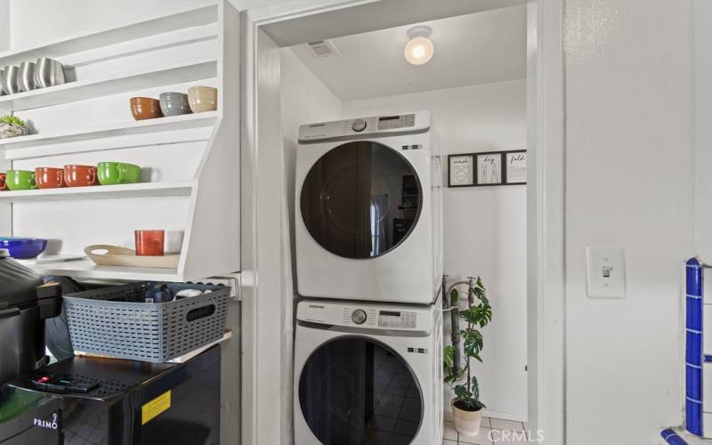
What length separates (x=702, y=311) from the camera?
724mm

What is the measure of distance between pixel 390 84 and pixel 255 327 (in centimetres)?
192

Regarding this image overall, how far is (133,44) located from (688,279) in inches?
74.5

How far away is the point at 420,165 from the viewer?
4.83 ft

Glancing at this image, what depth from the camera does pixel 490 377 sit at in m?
2.30

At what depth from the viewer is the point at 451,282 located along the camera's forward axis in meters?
2.35

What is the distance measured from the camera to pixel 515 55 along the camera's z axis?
1947 mm

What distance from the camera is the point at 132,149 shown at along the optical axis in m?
1.25

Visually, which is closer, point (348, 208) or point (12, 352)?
point (12, 352)

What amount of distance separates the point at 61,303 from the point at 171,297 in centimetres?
28

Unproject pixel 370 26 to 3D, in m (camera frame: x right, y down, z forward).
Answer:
(0.05, -0.69, 1.13)

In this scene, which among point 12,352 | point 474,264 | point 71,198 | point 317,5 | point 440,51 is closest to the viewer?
point 12,352

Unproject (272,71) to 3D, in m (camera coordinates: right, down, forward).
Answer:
(-0.31, -0.57, 1.22)

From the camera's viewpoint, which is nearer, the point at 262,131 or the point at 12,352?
the point at 12,352

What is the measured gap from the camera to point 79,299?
900mm

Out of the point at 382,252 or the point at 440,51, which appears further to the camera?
the point at 440,51

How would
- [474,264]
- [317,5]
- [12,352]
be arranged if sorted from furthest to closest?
[474,264], [317,5], [12,352]

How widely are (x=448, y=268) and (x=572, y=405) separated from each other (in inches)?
61.8

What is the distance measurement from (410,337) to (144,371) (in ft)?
3.24

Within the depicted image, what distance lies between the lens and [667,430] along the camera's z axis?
0.76 m

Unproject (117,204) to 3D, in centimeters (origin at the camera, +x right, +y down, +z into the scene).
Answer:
(-95, -7, 128)

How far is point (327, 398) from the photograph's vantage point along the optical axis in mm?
1519

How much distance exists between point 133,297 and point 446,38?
75.4 inches
